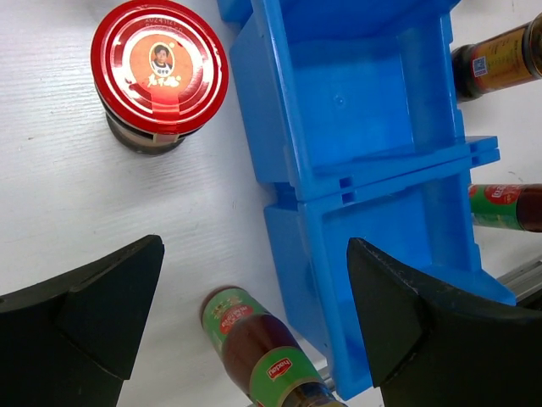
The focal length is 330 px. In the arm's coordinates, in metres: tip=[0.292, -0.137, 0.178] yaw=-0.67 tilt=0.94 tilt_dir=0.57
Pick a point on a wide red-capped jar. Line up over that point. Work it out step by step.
Wide red-capped jar: pixel (158, 61)
Spot straight below the gripper: (185, 222)
Error right in the image ≈ -0.038 m
Error up in the image ≈ 0.088 m
Image right, in the arm's axes = (cos(yaw), sin(yaw)) = (cos(-0.67), sin(-0.67)) = (0.784, -0.621)
Image up, in the arm's axes = (-sin(yaw), cos(yaw)) = (0.621, 0.784)
Move = error right × image right + error up × image up = -0.038 × (0.784, -0.621) + 0.088 × (0.621, 0.784) = (0.025, 0.093) m
Goal = tip + move = (0.292, -0.137) + (0.025, 0.093) = (0.317, -0.044) m
Length of the move = √(0.025² + 0.093²) = 0.096 m
Lined up before the move (within 0.02 m)? 0.096 ≥ 0.02, so no
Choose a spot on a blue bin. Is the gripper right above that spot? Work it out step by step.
Blue bin: pixel (345, 82)
Spot straight below the gripper: (185, 222)
Error right in the image ≈ 0.167 m
Error up in the image ≈ 0.146 m
Image right, in the arm's axes = (cos(yaw), sin(yaw)) = (cos(-0.67), sin(-0.67)) = (0.784, -0.621)
Image up, in the arm's axes = (-sin(yaw), cos(yaw)) = (0.621, 0.784)
Move = error right × image right + error up × image up = 0.167 × (0.784, -0.621) + 0.146 × (0.621, 0.784) = (0.222, 0.011) m
Goal = tip + move = (0.292, -0.137) + (0.222, 0.011) = (0.514, -0.126) m
Length of the move = √(0.222² + 0.011²) = 0.222 m
Lined up (within 0.02 m)? 0.222 ≥ 0.02, so no
